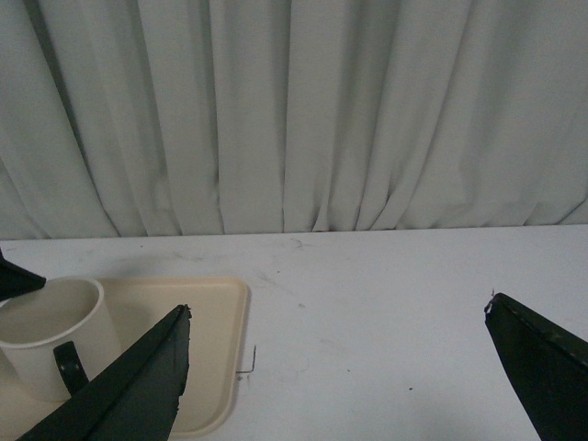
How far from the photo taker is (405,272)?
0.54 meters

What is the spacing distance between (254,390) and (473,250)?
41.0 cm

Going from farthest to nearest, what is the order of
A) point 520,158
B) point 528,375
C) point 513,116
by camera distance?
point 520,158, point 513,116, point 528,375

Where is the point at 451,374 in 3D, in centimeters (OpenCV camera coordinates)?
(16.9, 16.0, 39.0)

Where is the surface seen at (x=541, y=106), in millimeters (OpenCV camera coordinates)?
(334, -161, 489)

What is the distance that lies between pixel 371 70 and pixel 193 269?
1.222 feet

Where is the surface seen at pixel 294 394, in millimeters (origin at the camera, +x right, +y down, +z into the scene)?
(0, 173, 370)

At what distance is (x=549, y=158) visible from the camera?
54.0cm

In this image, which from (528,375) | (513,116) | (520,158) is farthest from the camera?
(520,158)

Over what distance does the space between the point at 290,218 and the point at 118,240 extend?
292mm

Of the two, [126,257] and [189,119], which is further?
[126,257]

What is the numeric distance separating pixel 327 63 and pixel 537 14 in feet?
0.83

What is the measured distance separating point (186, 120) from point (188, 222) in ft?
0.60

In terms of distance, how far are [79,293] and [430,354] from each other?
0.39 meters

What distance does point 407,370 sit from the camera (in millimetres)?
394

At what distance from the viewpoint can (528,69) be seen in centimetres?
46.3

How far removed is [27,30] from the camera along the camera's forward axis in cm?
42.1

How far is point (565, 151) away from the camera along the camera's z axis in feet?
1.76

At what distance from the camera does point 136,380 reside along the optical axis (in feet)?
0.23

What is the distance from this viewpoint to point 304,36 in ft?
1.38

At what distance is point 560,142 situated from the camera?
524 mm
